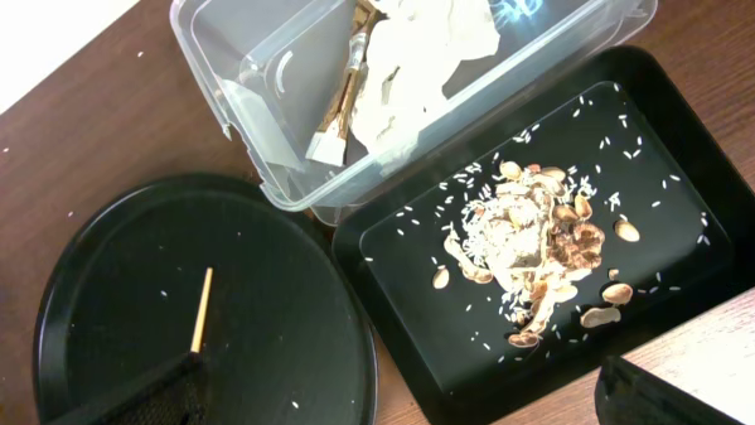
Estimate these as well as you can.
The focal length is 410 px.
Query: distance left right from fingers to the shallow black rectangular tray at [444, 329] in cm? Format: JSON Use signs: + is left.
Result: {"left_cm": -3.6}
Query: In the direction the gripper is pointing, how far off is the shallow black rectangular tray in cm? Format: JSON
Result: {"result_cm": 20.3}
